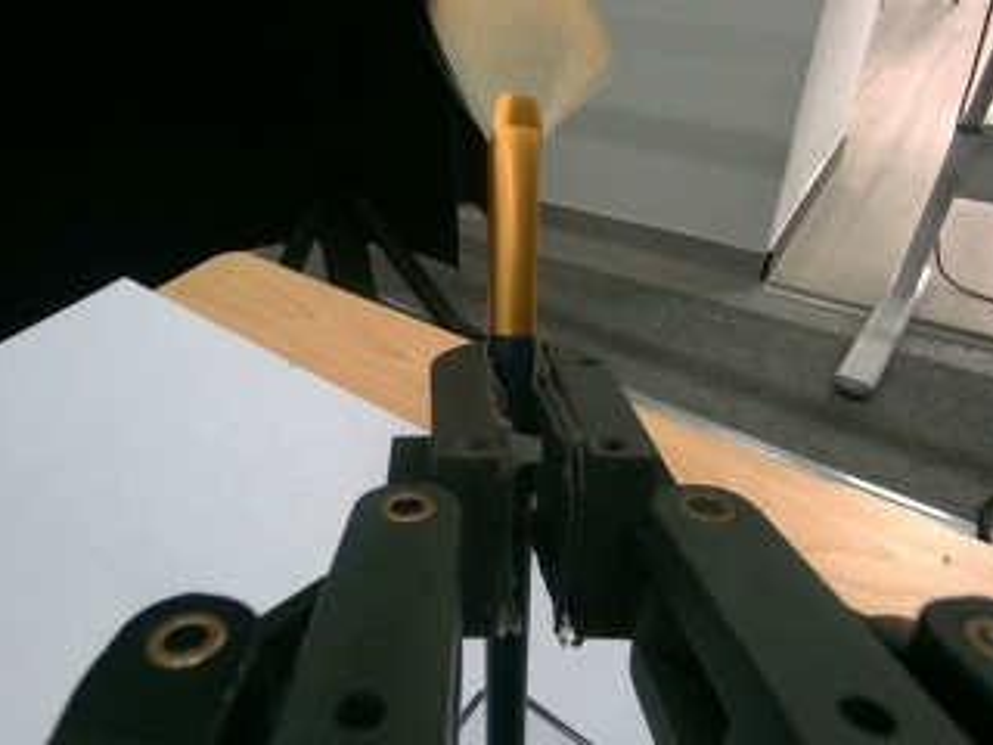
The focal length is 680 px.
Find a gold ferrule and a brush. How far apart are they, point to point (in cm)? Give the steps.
Gold ferrule: at (516, 116), depth ~ 9.6 cm
Brush: at (510, 63), depth ~ 9.7 cm
Difference in the image plane ~ 0.8 cm
Depth difference = 9.7 - 9.6 = 0.1 cm
Distance = sqrt(difference in the image plane**2 + depth difference**2) = sqrt(0.8**2 + 0.1**2) = 0.8 cm
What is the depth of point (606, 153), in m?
1.629
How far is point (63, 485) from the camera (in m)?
0.360
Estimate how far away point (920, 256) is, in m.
1.387
